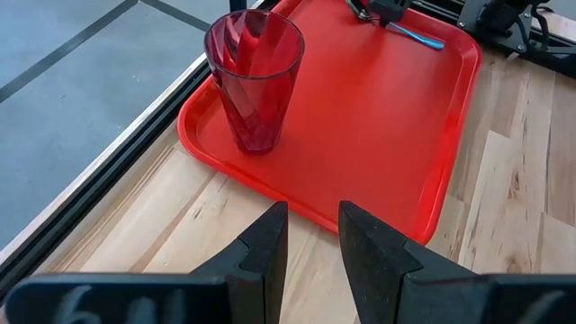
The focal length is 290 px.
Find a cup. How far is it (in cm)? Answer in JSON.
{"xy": [253, 39], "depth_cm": 30.0}
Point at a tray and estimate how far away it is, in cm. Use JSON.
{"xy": [364, 151], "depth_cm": 40.8}
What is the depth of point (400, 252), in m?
0.067
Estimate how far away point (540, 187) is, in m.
0.409
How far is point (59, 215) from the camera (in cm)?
31.6
